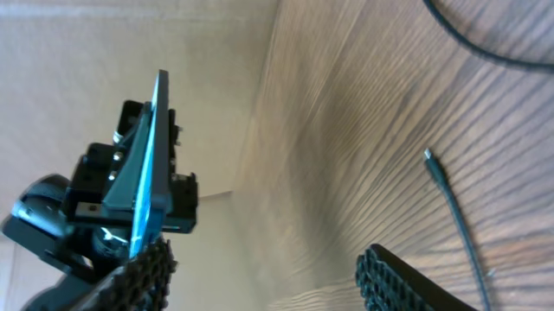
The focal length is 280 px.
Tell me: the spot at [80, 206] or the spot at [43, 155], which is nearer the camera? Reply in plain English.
Of the spot at [80, 206] and the spot at [43, 155], the lower depth value goes to the spot at [80, 206].
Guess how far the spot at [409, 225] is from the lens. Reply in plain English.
In camera coordinates, the spot at [409, 225] has a depth of 26.6 centimetres.
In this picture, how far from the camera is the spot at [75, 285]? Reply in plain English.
Relative to the camera, the spot at [75, 285] sits at a depth of 24.5 centimetres.
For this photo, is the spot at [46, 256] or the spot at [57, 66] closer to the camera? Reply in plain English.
Of the spot at [46, 256] and the spot at [57, 66], the shallower in depth is the spot at [46, 256].
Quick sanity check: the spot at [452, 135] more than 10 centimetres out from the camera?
yes
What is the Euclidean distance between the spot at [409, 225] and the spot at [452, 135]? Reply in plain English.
The spot at [409, 225] and the spot at [452, 135] sit about 9.9 centimetres from each other.
